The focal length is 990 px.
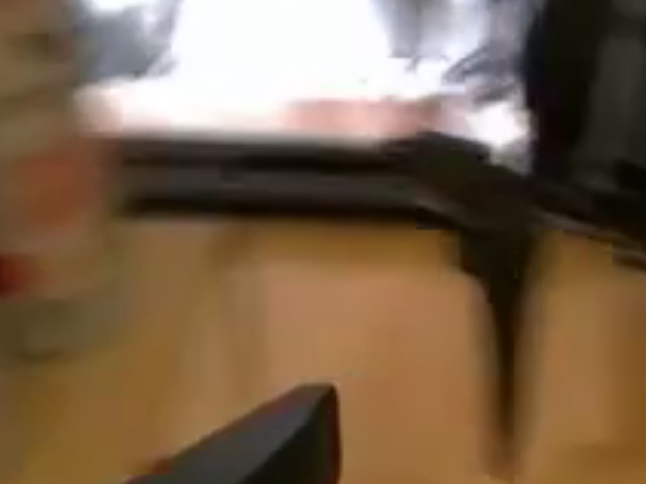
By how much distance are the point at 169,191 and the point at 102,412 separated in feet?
0.62

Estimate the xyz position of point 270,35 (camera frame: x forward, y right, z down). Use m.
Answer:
(2.839, -0.131, -0.573)

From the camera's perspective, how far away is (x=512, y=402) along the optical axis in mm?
307

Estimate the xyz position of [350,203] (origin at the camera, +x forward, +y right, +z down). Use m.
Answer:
(0.672, 0.021, -0.025)

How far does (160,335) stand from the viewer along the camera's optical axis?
592 millimetres

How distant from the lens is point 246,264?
2.106ft

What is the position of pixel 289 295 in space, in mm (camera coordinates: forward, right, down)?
(617, -18, 33)

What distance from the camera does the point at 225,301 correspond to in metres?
0.61

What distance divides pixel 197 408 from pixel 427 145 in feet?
0.93

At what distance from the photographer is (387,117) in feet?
2.47

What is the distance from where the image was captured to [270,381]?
0.56m

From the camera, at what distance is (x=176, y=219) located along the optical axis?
0.69 metres

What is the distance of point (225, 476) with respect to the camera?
0.08 meters

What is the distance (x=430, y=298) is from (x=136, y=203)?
213 millimetres

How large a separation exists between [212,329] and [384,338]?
0.324 feet

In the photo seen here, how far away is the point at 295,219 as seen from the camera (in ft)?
2.23
